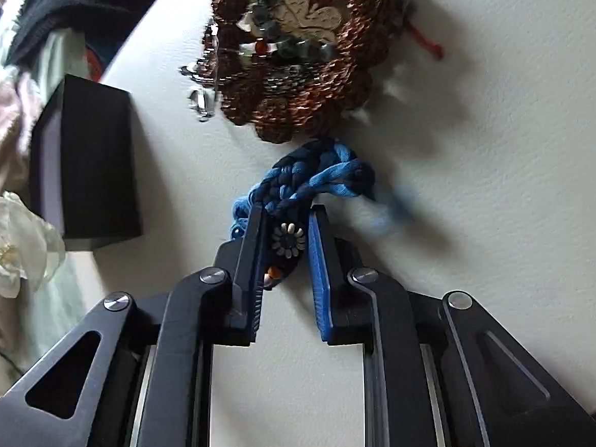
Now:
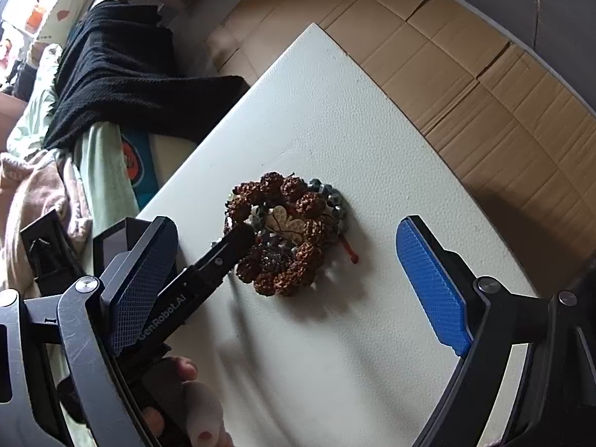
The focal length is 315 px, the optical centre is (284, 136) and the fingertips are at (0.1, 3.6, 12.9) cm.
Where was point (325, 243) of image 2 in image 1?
[387, 19]
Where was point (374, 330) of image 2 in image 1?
[491, 182]
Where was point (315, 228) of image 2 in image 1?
out of view
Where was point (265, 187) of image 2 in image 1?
out of view
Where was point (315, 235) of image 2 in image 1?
out of view
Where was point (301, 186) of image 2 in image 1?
out of view
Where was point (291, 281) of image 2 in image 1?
[330, 91]
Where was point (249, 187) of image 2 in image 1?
out of view
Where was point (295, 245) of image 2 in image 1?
[328, 42]
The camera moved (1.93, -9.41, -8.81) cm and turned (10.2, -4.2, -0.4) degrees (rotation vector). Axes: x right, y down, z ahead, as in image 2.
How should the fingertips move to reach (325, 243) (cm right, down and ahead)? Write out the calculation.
In image 1: (387, 19)
Lens distortion: large, but it mostly cancels out here
Without the rotation = (387, 19) rotated by (-10.2, 4.2, 0.4) degrees = (408, 78)
Shift in y = 78 - 243 = -165 px
Pixels from centre = 78 - 136 = -58 px
Depth = (focal length * move down - pixels from centre * move ahead) / shift = (315 * (-9.41) - (-58) * (-8.81)) / (-165) = (-2964.15 - 510.98) / (-165) = -3475.13 / (-165) = 21.1 cm
Right of the camera ≈ 2.9 cm
Down from the camera ≈ 7.5 cm
Offset = (right, down, depth) - fingertips = (2.9, 7.5, 21.1) - (0.1, 3.6, 12.9) = (2.8, 3.9, 8.2) cm
Between the fingers? no
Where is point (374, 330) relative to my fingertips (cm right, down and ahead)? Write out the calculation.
In image 1: (491, 182)
Lens distortion: large, but it mostly cancels out here
Without the rotation = (491, 182) rotated by (-10.2, 4.2, 0.4) degrees = (536, 247)
Shift in x = 536 - 374 = 162 px
Pixels from centre = 536 - 284 = 252 px
Depth = (focal length * move right - pixels from centre * move ahead) / shift = (315 * 1.93 - 252 * (-8.81)) / 162 = (607.95 - (-2220.12)) / 162 = 2828.07 / 162 = 17.5 cm
Right of the camera ≈ 6.1 cm
Down from the camera ≈ 13.0 cm
Offset = (right, down, depth) - fingertips = (6.1, 13.0, 17.5) - (0.1, 3.6, 12.9) = (6.0, 9.4, 4.6) cm
Between the fingers? no
